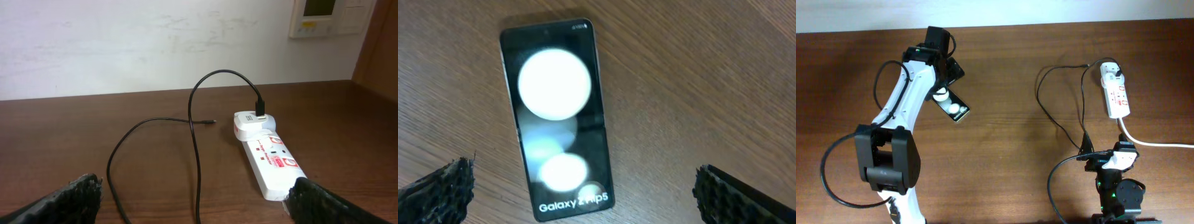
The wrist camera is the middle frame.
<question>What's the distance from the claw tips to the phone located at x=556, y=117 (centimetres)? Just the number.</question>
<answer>10.2</answer>
